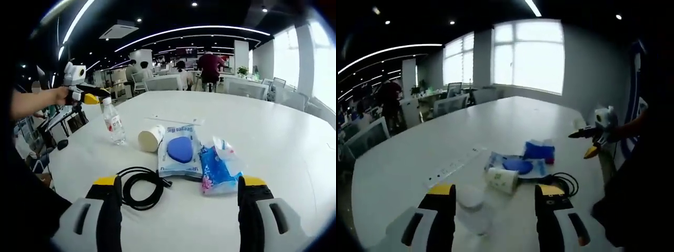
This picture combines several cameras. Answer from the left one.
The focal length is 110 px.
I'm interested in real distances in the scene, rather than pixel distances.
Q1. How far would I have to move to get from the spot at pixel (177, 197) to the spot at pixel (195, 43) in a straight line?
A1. ~631.4 cm

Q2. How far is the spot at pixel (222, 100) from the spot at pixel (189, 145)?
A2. ~58.0 cm

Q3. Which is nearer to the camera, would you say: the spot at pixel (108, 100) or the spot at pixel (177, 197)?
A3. the spot at pixel (177, 197)

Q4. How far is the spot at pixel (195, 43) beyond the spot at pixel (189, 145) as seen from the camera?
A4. ~416.4 cm

